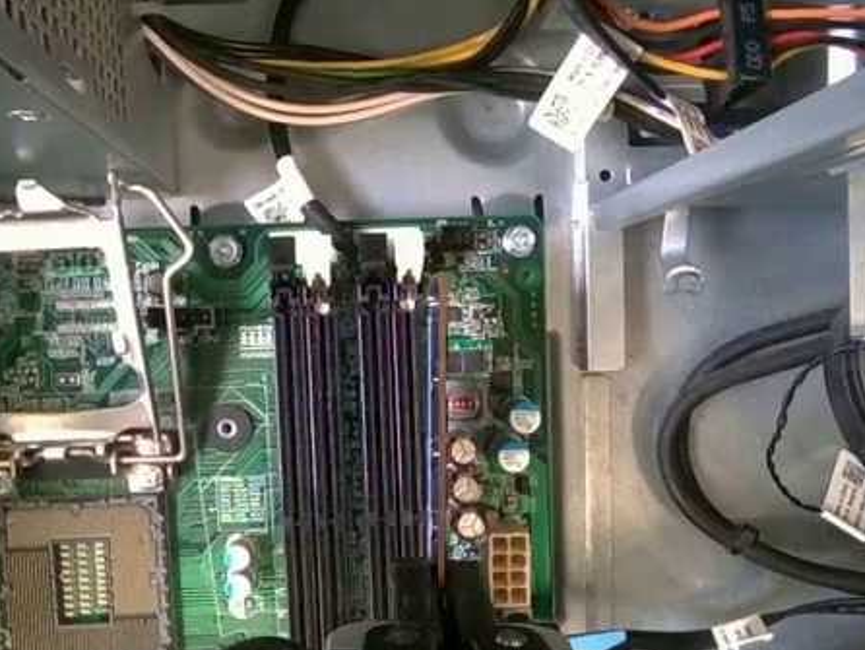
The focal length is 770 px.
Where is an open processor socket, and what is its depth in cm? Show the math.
Location: (76, 585)
Edge pixels: (0, 585), (164, 578)
Size in pixels = √((164 − 0)² + (585 − 578)²) = 164 px
True size ≈ 4.0 cm
Distance from the camera = focal length × true size / size in pixels = 770 × 4.0 / 164 = 18.8 cm
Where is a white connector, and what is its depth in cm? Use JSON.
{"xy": [511, 577], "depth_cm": 18.5}
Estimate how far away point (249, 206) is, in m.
0.193
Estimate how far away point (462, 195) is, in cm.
19.8
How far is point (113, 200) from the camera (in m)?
0.157
